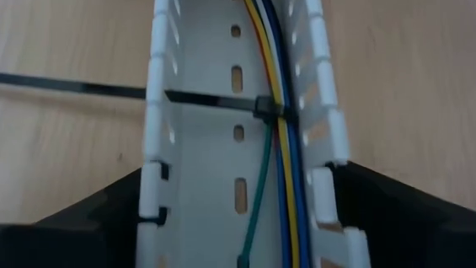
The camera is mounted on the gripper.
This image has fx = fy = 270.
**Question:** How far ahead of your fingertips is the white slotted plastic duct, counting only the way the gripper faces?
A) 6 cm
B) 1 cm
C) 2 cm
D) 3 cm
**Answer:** D

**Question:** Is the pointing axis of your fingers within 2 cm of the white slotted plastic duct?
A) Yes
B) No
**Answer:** B

